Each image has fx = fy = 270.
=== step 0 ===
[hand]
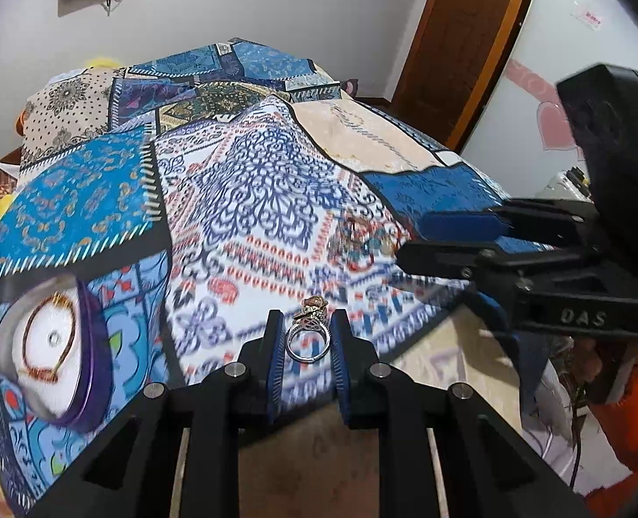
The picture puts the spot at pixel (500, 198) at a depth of 292 mm.
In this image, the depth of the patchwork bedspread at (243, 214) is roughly 165 mm.
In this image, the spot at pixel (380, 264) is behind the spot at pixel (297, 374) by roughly 53 mm.
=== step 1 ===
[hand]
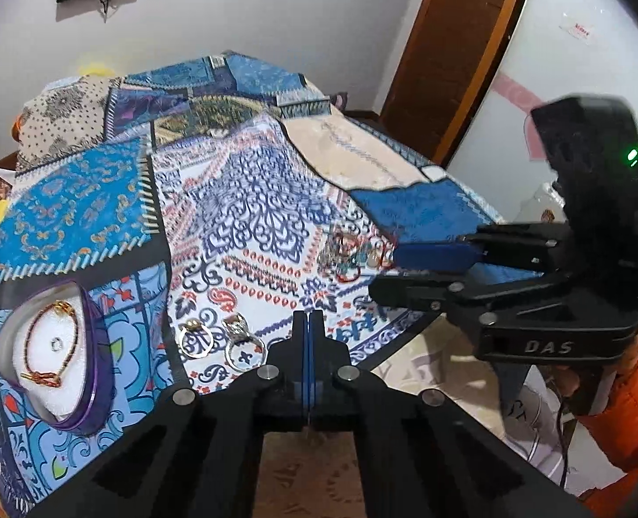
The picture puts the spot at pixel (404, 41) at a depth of 1548 mm.
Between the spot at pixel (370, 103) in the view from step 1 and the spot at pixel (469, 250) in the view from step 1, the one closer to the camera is the spot at pixel (469, 250) in the view from step 1.
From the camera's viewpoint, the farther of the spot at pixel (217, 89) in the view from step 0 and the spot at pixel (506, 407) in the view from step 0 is the spot at pixel (217, 89) in the view from step 0.
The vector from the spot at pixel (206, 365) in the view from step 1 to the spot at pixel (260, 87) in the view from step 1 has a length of 697 mm.
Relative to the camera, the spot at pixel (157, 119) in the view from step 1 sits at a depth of 355 mm.
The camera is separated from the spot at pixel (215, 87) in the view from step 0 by 393 mm.
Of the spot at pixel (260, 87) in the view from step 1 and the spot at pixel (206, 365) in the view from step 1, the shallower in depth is the spot at pixel (206, 365) in the view from step 1.
